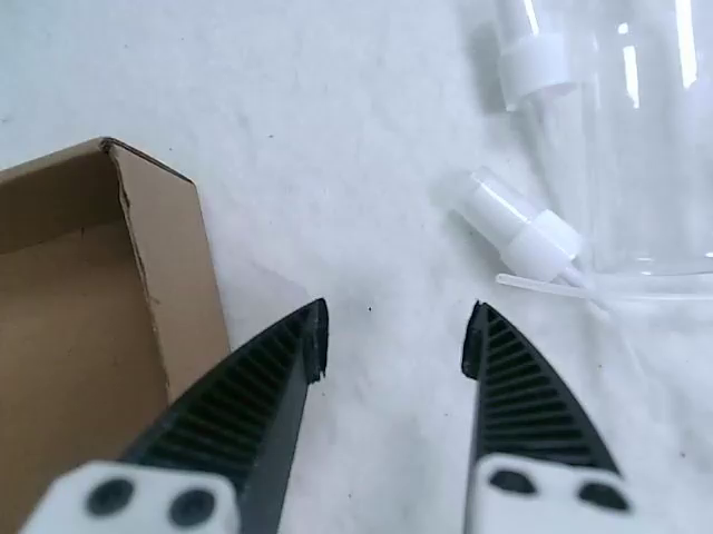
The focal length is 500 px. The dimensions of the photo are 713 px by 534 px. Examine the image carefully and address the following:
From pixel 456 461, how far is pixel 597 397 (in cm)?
5.2

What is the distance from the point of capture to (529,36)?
0.603ft

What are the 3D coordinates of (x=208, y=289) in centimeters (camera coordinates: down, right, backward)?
(0.8, -5.9, -18.9)

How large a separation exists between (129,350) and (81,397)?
27 mm

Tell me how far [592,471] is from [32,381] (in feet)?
0.694

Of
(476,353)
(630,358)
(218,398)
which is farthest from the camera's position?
(630,358)

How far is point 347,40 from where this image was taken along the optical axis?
0.672 ft

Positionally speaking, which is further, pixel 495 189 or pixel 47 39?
pixel 47 39

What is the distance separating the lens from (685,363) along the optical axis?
0.165 meters

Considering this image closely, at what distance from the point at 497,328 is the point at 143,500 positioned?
0.283 ft

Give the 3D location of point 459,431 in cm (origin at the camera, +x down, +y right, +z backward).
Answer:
(5.7, 3.3, -17.6)

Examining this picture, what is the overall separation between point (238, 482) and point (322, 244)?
0.398 ft

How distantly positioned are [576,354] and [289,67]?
15.7cm

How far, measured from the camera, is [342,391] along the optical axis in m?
0.186

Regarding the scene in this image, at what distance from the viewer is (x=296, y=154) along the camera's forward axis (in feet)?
0.658

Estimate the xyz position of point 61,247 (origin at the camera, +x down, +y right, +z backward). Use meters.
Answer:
(-0.008, -0.127, -0.210)

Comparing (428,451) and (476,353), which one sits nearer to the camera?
(476,353)

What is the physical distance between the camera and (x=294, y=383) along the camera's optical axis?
0.113 meters

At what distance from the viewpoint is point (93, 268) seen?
206 mm

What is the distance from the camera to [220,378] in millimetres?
103

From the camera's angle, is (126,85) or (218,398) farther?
(126,85)

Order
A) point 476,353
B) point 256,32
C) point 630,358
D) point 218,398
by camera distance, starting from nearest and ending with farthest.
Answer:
1. point 218,398
2. point 476,353
3. point 630,358
4. point 256,32

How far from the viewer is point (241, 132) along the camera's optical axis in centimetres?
20.7
